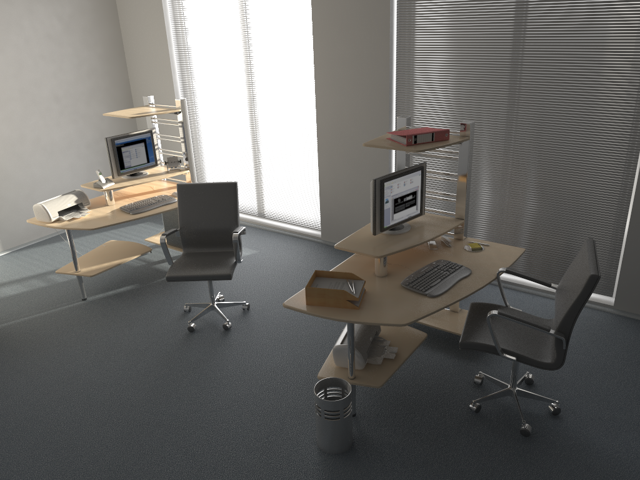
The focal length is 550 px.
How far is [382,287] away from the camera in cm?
335

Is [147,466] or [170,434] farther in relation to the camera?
[170,434]

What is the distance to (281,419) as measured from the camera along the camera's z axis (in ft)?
11.1

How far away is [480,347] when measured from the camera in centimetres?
309

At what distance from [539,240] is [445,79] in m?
1.54

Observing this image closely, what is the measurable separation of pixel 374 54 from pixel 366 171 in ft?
3.47

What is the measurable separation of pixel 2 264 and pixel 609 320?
5.68m

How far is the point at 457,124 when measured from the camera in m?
4.65

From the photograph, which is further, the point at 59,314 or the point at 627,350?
the point at 59,314

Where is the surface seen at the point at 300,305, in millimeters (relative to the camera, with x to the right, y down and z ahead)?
(-113, 375, 3185)

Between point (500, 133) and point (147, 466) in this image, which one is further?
point (500, 133)

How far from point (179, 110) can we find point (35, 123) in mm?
1928

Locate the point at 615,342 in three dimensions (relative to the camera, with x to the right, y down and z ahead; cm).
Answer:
(212, 74, 398)

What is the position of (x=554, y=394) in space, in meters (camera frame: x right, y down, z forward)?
(1.47, 0.97, 3.49)

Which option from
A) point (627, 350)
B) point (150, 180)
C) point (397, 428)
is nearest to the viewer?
point (397, 428)

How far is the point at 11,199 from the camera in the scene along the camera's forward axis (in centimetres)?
591

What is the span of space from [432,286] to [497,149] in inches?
70.1

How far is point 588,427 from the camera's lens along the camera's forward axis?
321 centimetres

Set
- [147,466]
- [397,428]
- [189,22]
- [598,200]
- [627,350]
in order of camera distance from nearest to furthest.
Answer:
[147,466], [397,428], [627,350], [598,200], [189,22]

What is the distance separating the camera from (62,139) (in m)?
6.24

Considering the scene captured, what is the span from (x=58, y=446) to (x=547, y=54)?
4187mm

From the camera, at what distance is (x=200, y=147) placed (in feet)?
21.5

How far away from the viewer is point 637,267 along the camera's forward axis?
415cm
